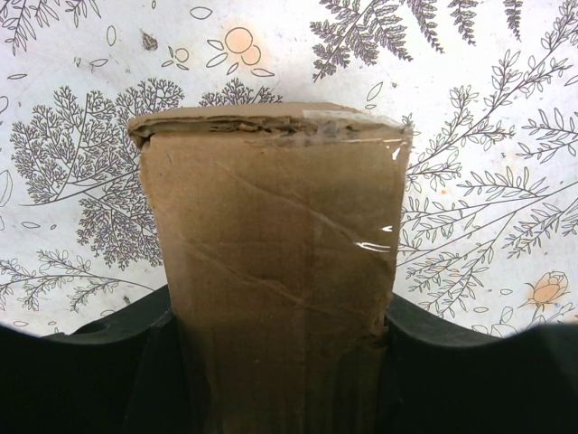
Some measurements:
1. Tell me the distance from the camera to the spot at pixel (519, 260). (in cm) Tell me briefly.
It's roughly 17.6 centimetres from the lens.
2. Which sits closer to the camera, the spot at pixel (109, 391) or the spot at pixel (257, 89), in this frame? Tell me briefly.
I'd say the spot at pixel (109, 391).
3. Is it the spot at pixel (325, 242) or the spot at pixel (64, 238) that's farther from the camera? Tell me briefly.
The more distant is the spot at pixel (64, 238).
